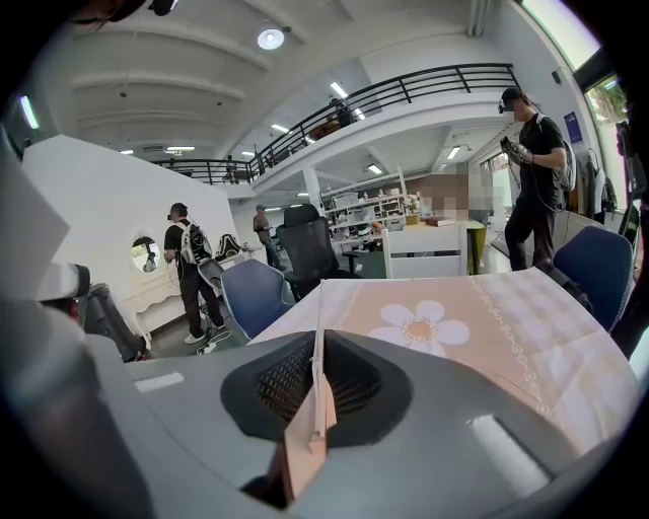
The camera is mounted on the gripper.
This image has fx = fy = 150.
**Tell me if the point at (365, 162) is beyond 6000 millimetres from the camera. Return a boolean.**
False

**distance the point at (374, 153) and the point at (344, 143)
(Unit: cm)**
109.5 centimetres.

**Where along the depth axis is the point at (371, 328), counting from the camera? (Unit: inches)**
10.9 inches.

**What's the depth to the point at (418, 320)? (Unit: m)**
0.256 metres.

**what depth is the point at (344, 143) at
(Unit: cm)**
278.5 centimetres.

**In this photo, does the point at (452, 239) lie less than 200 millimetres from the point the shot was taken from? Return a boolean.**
False

